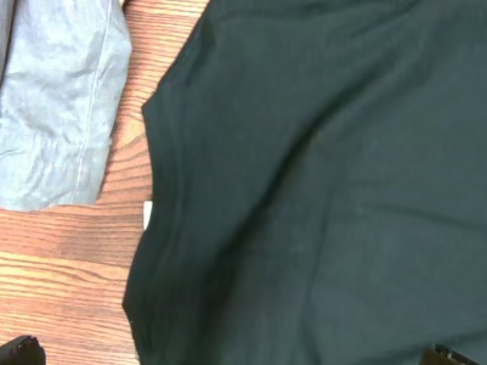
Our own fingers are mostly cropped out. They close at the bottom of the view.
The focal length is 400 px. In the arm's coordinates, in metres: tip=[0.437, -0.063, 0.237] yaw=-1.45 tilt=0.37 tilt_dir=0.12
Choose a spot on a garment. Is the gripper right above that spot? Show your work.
Garment: at (384, 134)
Going straight down, the gripper lands at: (231, 234)
Offset right in the image ≈ 0.125 m
Offset up in the image ≈ 0.086 m
Image right, in the arm's axes = (cos(yaw), sin(yaw)) = (cos(-1.45), sin(-1.45)) = (0.121, -0.993)
Image up, in the arm's axes = (-sin(yaw), cos(yaw)) = (0.993, 0.121)
Move = offset right × image right + offset up × image up = 0.125 × (0.121, -0.993) + 0.086 × (0.993, 0.121) = (0.101, -0.114) m
Goal = tip + move = (0.437, -0.063) + (0.101, -0.114) = (0.538, -0.177) m
Length of the move = √(0.101² + (-0.114)²) = 0.152 m
Lined up (within 0.02 m)? 0.152 ≥ 0.02, so no
